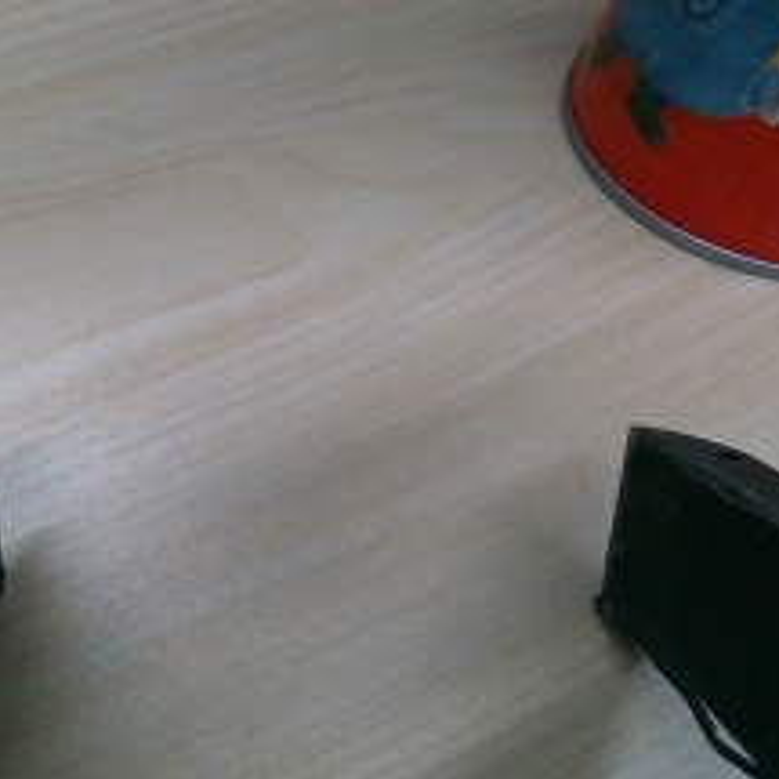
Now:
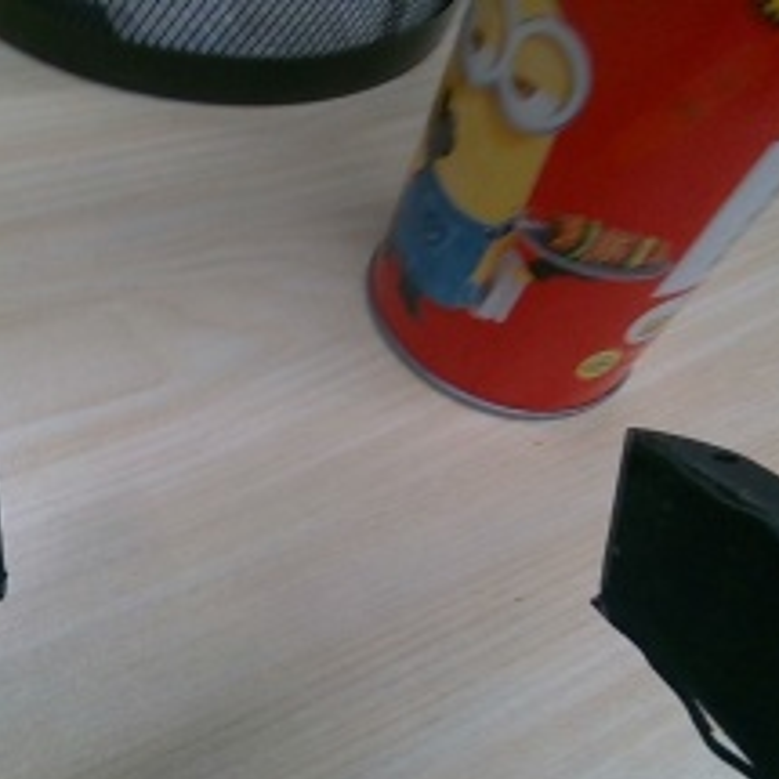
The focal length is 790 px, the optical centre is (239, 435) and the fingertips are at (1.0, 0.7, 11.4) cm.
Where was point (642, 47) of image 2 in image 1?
out of view
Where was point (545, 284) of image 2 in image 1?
out of view
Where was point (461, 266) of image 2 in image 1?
[757, 43]
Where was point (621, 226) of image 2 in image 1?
out of view
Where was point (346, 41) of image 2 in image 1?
out of view
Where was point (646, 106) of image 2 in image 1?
out of view
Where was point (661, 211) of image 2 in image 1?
out of view
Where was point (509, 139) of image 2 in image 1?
out of view
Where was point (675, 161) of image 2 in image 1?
out of view
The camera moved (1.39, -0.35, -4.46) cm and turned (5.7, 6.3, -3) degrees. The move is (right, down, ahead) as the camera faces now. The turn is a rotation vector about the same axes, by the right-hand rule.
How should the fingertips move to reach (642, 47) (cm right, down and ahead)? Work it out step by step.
Same point in image 1: out of view, so can't triangulate
Depth by eye: about 11.7 cm
Right of the camera = (x - centre x) * depth / focal length = (642 - 239) * 11.7 / 790 = 6.0 cm
Down from the camera = (y - centre y) * depth / focal length = (47 - 435) * 11.7 / 790 = -5.7 cm
Offset = (right, down, depth) - fingertips = (6.0, -5.7, 11.7) - (1.0, 0.7, 11.4) = (5.0, -6.4, 0.3) cm
Between the fingers? no
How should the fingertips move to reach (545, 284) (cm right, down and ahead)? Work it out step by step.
Same point in image 1: out of view, so can't triangulate
Depth by eye: about 15.2 cm
Right of the camera = (x - centre x) * depth / focal length = (545 - 239) * 15.2 / 790 = 5.9 cm
Down from the camera = (y - centre y) * depth / focal length = (284 - 435) * 15.2 / 790 = -2.9 cm
Offset = (right, down, depth) - fingertips = (5.9, -2.9, 15.2) - (1.0, 0.7, 11.4) = (4.9, -3.6, 3.8) cm
Between the fingers? no
